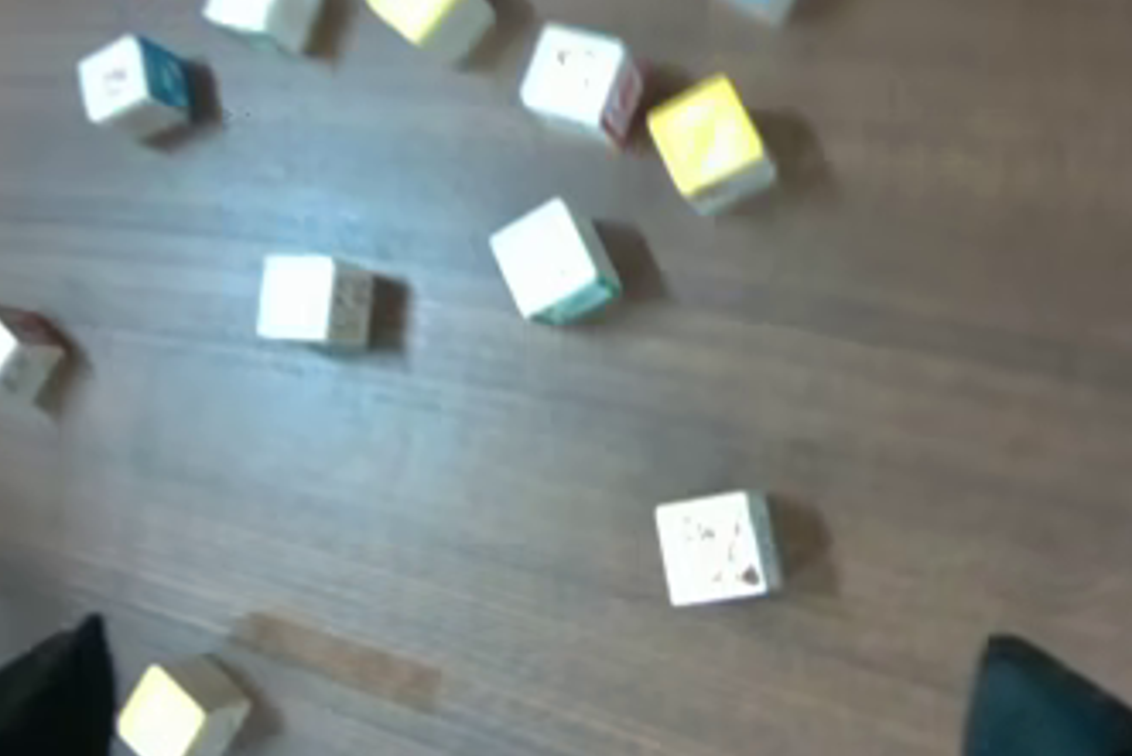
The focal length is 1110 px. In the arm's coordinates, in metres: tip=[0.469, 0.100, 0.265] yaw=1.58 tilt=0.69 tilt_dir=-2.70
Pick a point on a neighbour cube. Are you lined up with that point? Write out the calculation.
Neighbour cube: pixel (545, 248)
Where the gripper would land, going straight down: (833, 548)
Gap right in the picture ≈ -0.088 m
Gap up in the picture ≈ 0.098 m
Picture right, in the arm's axes = (cos(yaw), sin(yaw)) = (cos(1.58), sin(1.58)) = (-0.009, 1.000)
Picture up, in the arm's axes = (-sin(yaw), cos(yaw)) = (-1.000, -0.009)
Move = gap right · picture right + gap up · picture up = -0.088 · (-0.009, 1.000) + 0.098 · (-1.000, -0.009) = (-0.097, -0.089) m
New position = tip + move = (0.469, 0.100) + (-0.097, -0.089) = (0.372, 0.011) m
Length of the move = √((-0.097)² + (-0.089)²) = 0.132 m
Lined up (within 0.02 m)? 0.132 ≥ 0.02, so no
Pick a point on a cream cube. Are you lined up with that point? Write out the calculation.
Cream cube: pixel (182, 716)
Where the gripper would land, going straight down: (833, 548)
Gap right in the picture ≈ -0.225 m
Gap up in the picture ≈ -0.062 m
Picture right, in the arm's axes = (cos(yaw), sin(yaw)) = (cos(1.58), sin(1.58)) = (-0.009, 1.000)
Picture up, in the arm's axes = (-sin(yaw), cos(yaw)) = (-1.000, -0.009)
Move = gap right · picture right + gap up · picture up = -0.225 · (-0.009, 1.000) + (-0.062) · (-1.000, -0.009) = (0.064, -0.224) m
New position = tip + move = (0.469, 0.100) + (0.064, -0.224) = (0.533, -0.124) m
Length of the move = √(0.064² + (-0.224)²) = 0.233 m
Lined up (within 0.02 m)? 0.233 ≥ 0.02, so no
